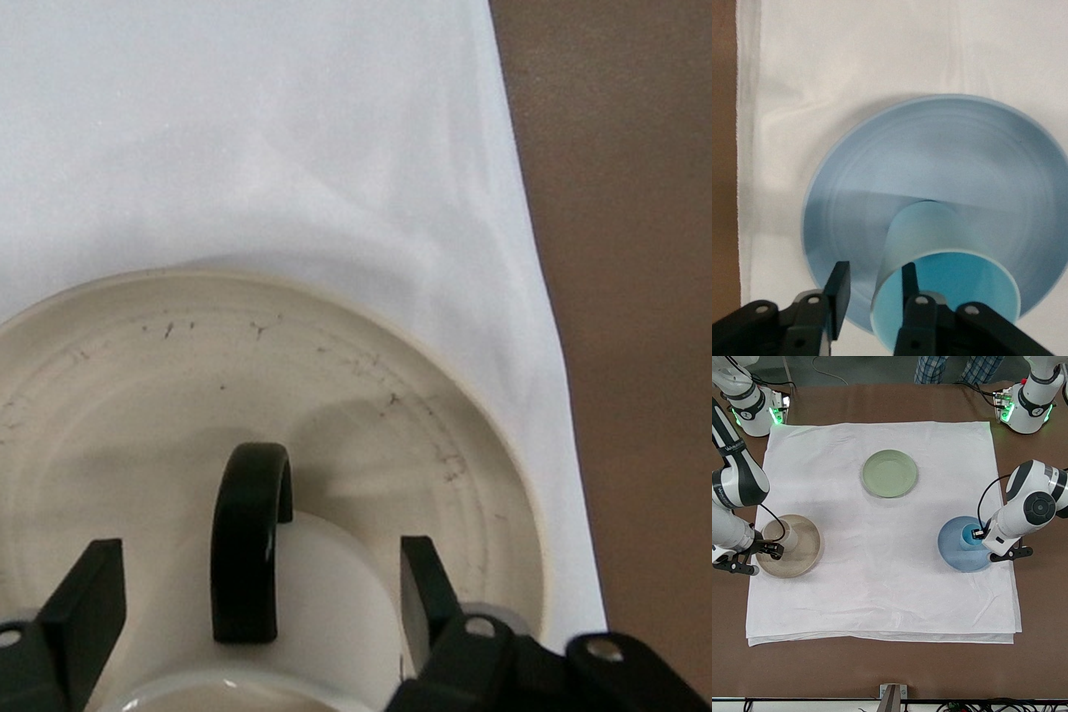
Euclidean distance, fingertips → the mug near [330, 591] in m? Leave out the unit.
0.03
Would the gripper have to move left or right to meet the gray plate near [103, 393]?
left
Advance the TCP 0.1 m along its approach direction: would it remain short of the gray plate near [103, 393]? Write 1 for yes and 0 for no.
0
